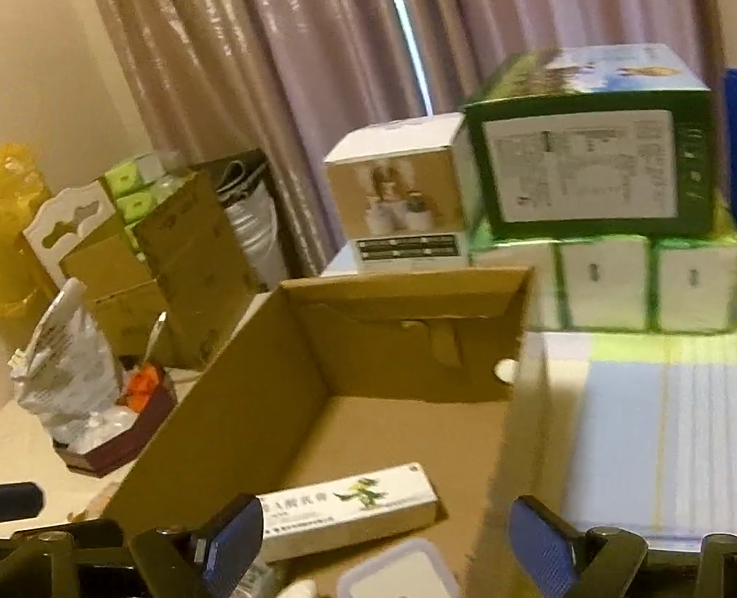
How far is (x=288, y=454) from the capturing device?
44.9 centimetres

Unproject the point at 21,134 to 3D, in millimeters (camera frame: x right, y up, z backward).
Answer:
(-1163, 601, -1483)

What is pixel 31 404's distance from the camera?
99.6 cm

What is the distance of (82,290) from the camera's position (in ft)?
3.52

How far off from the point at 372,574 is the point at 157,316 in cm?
104.0

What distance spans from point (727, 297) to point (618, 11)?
1137 mm

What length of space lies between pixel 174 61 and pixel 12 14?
0.66 m

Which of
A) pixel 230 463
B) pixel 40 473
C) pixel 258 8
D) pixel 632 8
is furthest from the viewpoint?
pixel 258 8

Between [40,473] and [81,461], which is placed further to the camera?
[40,473]

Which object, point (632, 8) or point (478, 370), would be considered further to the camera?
point (632, 8)

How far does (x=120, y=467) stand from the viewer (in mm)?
985

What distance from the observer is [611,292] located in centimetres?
45.9

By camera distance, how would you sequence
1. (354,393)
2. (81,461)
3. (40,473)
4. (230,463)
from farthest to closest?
(40,473), (81,461), (354,393), (230,463)

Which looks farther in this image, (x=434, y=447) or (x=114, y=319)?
(x=114, y=319)

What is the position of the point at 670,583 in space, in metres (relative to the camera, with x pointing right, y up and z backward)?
(0.050, -0.045, -0.068)

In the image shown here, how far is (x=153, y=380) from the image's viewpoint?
1091mm

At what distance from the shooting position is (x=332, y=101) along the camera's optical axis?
159.1 centimetres

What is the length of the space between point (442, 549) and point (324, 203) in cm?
152.9

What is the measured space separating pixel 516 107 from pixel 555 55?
0.676 feet

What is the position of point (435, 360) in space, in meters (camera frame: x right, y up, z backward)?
(0.056, -0.051, -0.442)

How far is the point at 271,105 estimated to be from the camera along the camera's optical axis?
1591mm

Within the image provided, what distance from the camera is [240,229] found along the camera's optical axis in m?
1.56

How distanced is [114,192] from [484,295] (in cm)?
136.7
